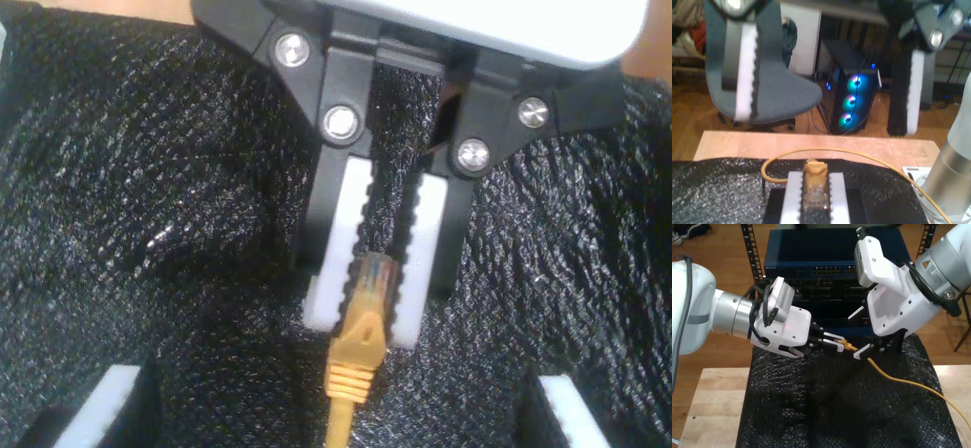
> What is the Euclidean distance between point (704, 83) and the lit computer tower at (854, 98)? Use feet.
From point (704, 83) to the lit computer tower at (854, 98) it is 4.2 feet.
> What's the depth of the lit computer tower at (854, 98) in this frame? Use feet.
Looking through the camera, the lit computer tower at (854, 98) is about 5.9 feet away.
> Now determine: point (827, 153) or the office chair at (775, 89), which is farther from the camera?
Between point (827, 153) and the office chair at (775, 89), the more distant from the lens is the office chair at (775, 89).
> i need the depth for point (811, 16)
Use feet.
Point (811, 16) sits 6.3 feet from the camera.
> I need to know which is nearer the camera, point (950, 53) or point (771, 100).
Of point (950, 53) and point (771, 100), nearest the camera position is point (771, 100).
